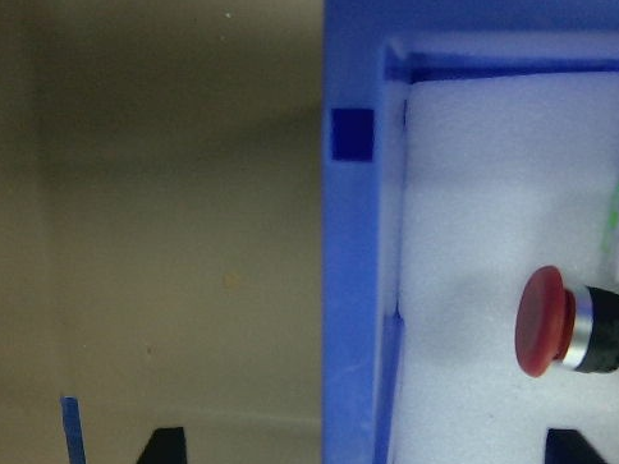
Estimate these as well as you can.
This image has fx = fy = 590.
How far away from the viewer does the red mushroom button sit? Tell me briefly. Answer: In camera coordinates, the red mushroom button has a depth of 19.2 cm.
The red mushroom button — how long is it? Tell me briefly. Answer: Judging from the image, the red mushroom button is about 3.7 cm long.
